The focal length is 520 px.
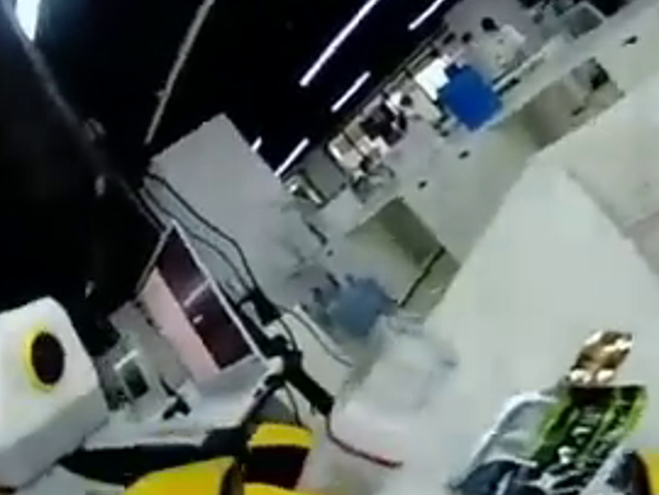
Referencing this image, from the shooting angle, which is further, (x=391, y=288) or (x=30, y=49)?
(x=391, y=288)

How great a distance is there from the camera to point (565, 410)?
14.02 inches

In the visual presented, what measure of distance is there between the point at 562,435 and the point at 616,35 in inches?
95.64

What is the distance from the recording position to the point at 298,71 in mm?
5284

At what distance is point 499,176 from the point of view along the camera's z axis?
8.984 ft

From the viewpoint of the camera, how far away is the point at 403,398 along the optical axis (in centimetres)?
15.1

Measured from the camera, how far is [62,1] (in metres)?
2.364

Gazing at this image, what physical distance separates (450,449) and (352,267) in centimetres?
352.2

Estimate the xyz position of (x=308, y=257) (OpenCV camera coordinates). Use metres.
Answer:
(-0.177, 0.082, 4.333)

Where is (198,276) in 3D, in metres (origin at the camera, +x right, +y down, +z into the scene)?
(-0.188, 0.042, 0.717)

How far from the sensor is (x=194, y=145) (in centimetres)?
491.5

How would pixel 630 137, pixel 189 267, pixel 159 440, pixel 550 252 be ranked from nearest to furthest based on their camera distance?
pixel 630 137 < pixel 159 440 < pixel 550 252 < pixel 189 267

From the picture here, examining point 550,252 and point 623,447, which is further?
point 550,252

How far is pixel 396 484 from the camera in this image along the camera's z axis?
470 millimetres

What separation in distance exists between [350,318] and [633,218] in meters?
3.672

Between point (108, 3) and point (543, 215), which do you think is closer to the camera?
point (543, 215)

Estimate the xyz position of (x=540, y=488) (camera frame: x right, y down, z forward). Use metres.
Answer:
(0.139, 0.171, 0.307)

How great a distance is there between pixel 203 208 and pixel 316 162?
1533 mm

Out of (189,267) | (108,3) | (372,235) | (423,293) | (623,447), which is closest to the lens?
(623,447)

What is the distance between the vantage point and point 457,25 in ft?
16.761

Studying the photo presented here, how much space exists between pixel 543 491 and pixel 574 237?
1.311 feet

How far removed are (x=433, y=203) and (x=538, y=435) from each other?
2.803m

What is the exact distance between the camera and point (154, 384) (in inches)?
60.04
